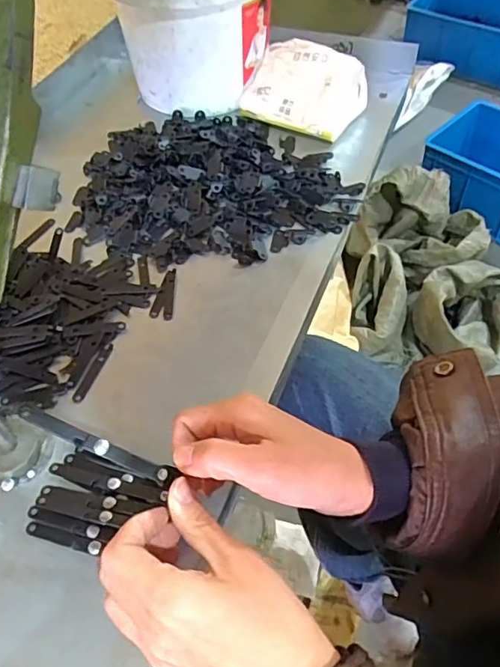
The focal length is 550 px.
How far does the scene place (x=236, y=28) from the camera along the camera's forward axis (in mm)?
563

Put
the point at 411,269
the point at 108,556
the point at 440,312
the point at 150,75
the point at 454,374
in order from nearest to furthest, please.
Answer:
the point at 108,556 → the point at 454,374 → the point at 150,75 → the point at 440,312 → the point at 411,269

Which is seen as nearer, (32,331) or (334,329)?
(32,331)

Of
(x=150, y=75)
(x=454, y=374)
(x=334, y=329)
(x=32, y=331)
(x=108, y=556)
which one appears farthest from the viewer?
(x=334, y=329)

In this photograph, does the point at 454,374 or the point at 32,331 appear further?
the point at 32,331

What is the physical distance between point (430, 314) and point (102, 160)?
872 millimetres

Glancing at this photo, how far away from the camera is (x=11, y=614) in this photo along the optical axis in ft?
1.08

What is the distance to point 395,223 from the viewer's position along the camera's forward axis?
1506 mm

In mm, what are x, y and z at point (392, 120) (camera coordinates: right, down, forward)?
(164, -245, 629)

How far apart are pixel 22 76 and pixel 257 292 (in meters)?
0.28

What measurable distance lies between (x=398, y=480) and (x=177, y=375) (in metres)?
0.20

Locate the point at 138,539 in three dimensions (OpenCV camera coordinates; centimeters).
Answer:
(-5.5, 10.1, 27.5)

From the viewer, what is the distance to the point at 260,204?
530 mm

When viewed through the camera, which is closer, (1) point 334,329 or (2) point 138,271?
(2) point 138,271

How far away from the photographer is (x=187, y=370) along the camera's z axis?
1.420ft

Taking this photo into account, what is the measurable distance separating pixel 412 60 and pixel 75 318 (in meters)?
0.52

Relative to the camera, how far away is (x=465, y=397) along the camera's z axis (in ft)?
1.06

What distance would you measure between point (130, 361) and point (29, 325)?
9.0 cm

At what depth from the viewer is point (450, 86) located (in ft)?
6.72

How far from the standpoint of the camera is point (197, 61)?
0.59m

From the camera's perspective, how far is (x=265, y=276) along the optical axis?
0.49 meters

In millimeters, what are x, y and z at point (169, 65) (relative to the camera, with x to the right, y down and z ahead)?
(-88, -292, 587)

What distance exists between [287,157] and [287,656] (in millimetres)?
471
